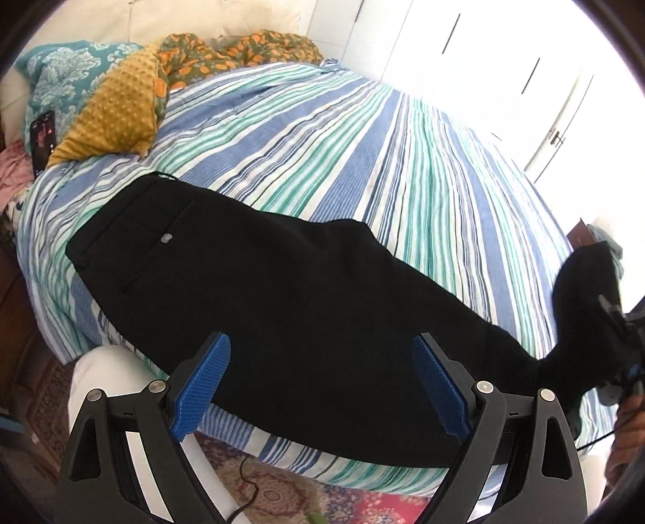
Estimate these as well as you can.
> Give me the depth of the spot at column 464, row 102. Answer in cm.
Approximately 146.9 cm.
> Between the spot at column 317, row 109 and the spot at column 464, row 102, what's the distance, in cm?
Around 181.7 cm.
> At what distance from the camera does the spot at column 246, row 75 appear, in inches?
The camera is 19.8 in from the spot at column 246, row 75.
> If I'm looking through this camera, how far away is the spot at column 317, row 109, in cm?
Depth: 56.0 cm.
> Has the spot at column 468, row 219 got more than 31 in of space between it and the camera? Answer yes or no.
no
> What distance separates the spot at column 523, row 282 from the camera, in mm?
Somewhere near 375 mm.
